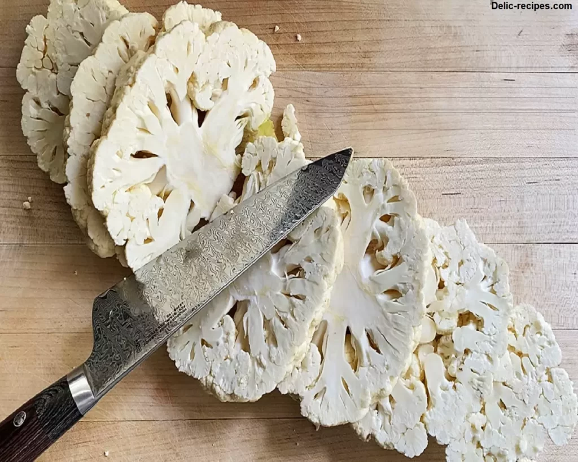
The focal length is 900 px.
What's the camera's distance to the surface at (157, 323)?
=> approx. 51.5 cm
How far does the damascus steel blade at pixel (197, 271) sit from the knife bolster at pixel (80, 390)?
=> approx. 9.3 cm
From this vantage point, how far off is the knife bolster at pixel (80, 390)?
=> approx. 49.2 cm
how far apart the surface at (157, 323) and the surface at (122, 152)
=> approx. 10.0 cm
